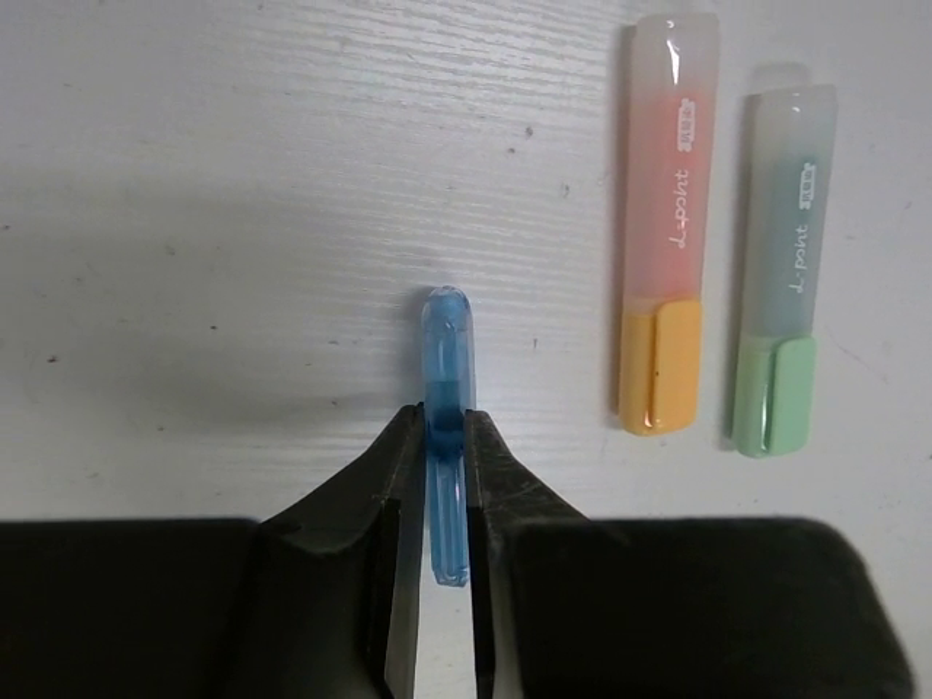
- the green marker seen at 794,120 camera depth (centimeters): 15.8
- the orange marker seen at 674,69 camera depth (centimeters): 14.3
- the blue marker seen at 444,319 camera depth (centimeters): 14.5
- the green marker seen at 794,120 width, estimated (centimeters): 2.1
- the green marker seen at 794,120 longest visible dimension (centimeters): 11.1
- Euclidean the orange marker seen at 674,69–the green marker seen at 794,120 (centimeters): 4.2
